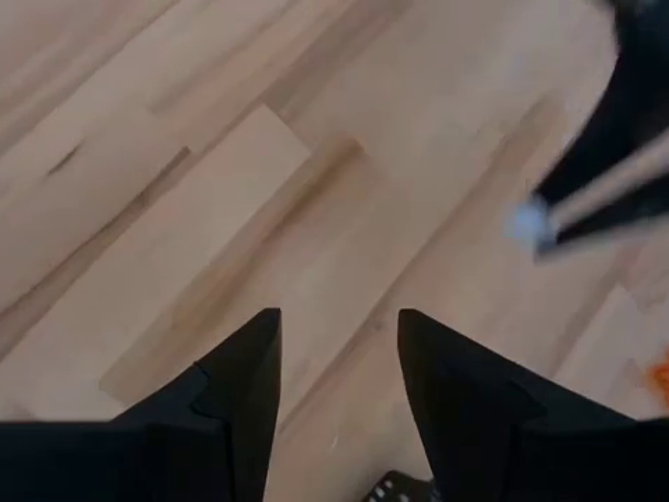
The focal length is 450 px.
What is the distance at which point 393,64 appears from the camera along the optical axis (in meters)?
0.29

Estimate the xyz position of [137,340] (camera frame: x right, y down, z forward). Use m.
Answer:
(-0.106, 0.048, 0.234)

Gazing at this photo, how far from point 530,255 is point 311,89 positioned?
190 mm

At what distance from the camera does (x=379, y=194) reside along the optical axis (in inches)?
11.31

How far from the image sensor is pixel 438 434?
0.08 m

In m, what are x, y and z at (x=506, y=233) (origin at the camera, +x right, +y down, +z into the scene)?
(0.118, -0.012, 0.320)

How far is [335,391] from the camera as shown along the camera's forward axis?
0.27 meters

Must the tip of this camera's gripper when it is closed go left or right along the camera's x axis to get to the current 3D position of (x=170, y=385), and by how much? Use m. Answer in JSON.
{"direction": "left", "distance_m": 0.027}

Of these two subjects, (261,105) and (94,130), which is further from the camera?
(261,105)

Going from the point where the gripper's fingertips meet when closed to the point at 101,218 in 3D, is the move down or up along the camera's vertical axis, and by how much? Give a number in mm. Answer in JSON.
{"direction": "up", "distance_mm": 38}

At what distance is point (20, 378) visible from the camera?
21.4 cm

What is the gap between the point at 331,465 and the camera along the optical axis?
270 mm

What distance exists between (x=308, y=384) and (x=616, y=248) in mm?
258

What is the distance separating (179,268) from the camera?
0.24 m

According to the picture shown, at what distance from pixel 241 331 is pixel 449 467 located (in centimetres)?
4.6

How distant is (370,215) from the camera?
0.934 ft

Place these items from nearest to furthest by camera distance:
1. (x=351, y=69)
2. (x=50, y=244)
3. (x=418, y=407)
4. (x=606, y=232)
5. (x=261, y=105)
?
1. (x=418, y=407)
2. (x=606, y=232)
3. (x=50, y=244)
4. (x=261, y=105)
5. (x=351, y=69)

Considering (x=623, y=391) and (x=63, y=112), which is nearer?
(x=63, y=112)

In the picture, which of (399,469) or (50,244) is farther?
(399,469)

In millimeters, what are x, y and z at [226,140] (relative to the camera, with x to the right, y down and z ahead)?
(-62, -63, 255)

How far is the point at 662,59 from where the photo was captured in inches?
5.97

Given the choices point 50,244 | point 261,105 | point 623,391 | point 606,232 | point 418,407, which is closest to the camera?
point 418,407

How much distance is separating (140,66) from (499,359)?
0.24 metres

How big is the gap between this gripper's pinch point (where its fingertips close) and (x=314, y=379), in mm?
169

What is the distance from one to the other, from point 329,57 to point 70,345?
0.22 metres

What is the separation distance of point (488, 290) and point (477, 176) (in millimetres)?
78

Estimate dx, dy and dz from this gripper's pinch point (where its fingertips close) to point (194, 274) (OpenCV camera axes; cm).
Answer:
(-8.1, -0.7, 13.6)
